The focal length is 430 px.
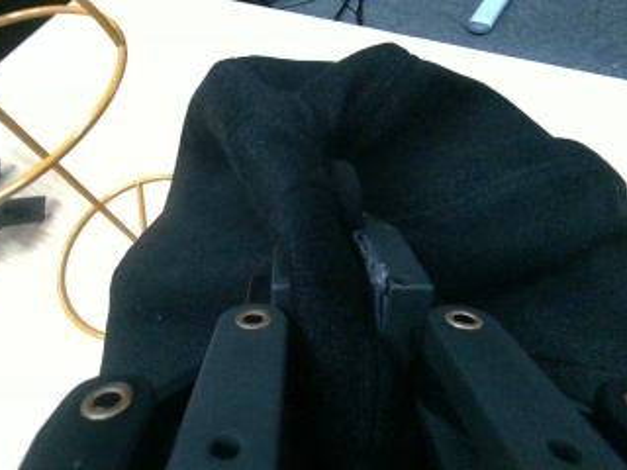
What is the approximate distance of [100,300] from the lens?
345mm

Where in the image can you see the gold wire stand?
(42, 157)

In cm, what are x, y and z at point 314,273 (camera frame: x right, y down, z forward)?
(0.0, 0.7, 8.0)

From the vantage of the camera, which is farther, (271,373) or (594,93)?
(594,93)

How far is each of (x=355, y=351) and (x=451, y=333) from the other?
0.016m

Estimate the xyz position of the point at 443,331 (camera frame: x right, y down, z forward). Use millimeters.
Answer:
(21, 16, 70)

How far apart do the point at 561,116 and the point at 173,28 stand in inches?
17.44

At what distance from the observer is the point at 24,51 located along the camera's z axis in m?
0.545

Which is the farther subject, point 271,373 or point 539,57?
point 539,57

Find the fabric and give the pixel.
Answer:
(504, 196)

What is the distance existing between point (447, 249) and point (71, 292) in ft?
1.121

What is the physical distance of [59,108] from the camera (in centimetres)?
47.6

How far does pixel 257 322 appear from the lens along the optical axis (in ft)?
0.250

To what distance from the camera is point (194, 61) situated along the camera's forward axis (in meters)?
0.481

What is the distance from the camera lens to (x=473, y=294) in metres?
0.116

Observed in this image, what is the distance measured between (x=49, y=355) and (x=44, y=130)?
27.0 cm

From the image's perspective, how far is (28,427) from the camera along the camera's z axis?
11.80 inches

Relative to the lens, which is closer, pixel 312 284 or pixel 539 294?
pixel 312 284

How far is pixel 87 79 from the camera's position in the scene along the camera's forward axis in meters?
0.494
